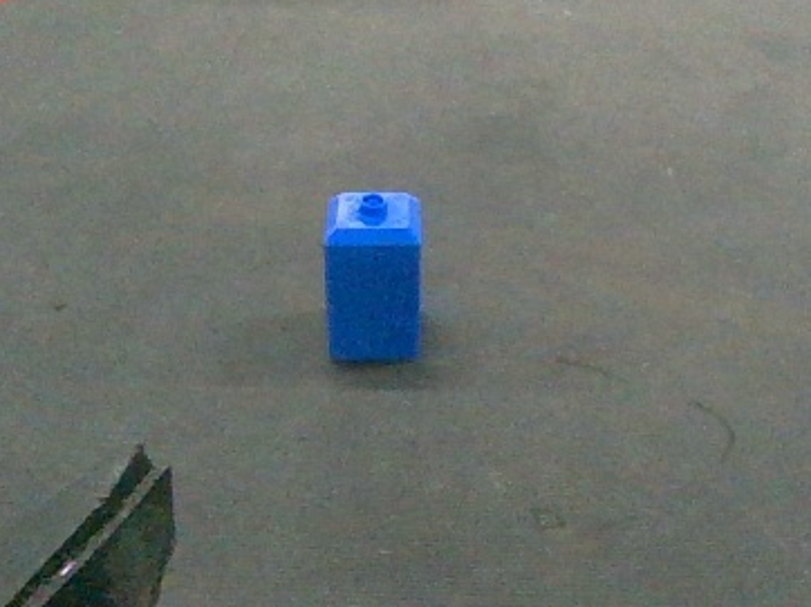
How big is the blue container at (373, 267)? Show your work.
True span ≈ 8.2 cm
Edges: (373, 193), (373, 361)
Apparent span = 361 − 193 = 168 px
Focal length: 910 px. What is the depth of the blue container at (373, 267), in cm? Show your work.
Distance from the camera = focal length × true span / apparent span = 910 × 8.2 / 168 = 44.4 cm
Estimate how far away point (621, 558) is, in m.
0.349
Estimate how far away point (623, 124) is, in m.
0.730
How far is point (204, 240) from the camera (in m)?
0.543
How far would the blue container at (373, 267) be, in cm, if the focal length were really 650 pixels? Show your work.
Distance from the camera = focal length × true span / apparent span = 650 × 8.2 / 168 = 31.7 cm
